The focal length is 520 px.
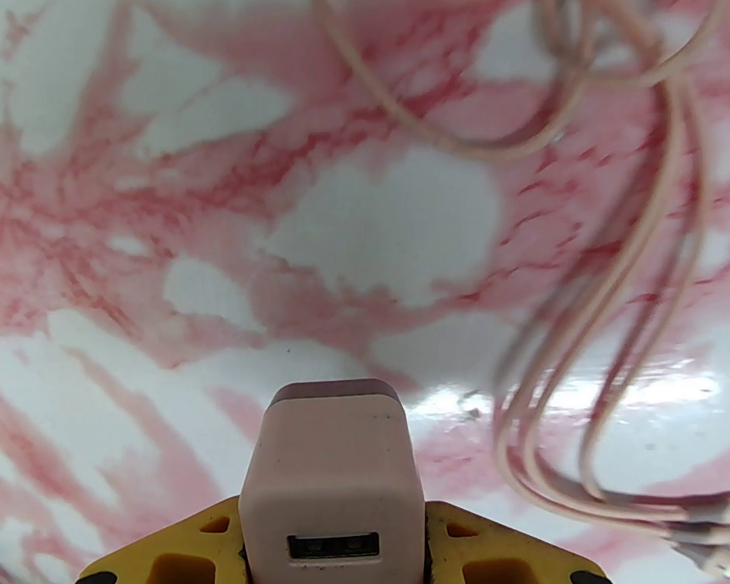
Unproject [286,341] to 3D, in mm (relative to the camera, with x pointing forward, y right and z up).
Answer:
(142, -21, -13)

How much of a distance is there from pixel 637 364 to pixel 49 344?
0.620 feet

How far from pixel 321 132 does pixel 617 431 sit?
0.115 meters

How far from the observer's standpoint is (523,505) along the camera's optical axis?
5.62 inches

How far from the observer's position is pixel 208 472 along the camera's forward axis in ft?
0.525

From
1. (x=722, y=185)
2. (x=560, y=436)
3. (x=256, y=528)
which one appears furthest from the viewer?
(x=560, y=436)

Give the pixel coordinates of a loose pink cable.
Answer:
[674, 138]

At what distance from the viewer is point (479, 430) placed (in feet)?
0.456

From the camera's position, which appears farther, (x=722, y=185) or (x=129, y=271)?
(x=129, y=271)

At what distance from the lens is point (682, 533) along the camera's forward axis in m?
0.134

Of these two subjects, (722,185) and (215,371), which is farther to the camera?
(215,371)

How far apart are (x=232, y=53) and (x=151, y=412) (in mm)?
114

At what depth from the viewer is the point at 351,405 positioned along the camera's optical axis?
9.1 cm

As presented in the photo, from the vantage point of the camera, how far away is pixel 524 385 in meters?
0.133

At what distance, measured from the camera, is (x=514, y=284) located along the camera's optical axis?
0.417 feet

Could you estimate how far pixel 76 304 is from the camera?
153 mm

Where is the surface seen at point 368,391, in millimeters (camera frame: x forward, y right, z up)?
(100, 1, -19)

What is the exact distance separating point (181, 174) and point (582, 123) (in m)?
0.106

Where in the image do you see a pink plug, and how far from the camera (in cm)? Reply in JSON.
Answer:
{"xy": [323, 456], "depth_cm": 7.2}
